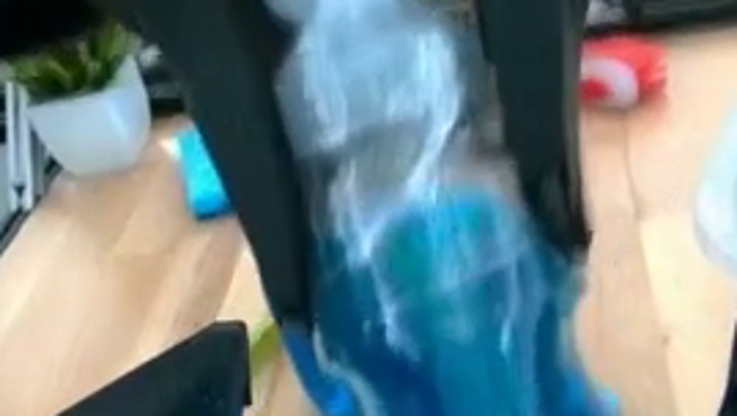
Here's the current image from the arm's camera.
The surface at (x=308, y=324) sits 12 centimeters from the camera.
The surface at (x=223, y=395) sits 9 centimeters from the camera.
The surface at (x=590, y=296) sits 44 centimeters from the camera.
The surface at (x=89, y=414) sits 8 centimeters from the camera.
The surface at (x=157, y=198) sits 63 centimeters from the camera.
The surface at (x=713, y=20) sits 63 centimeters from the camera.
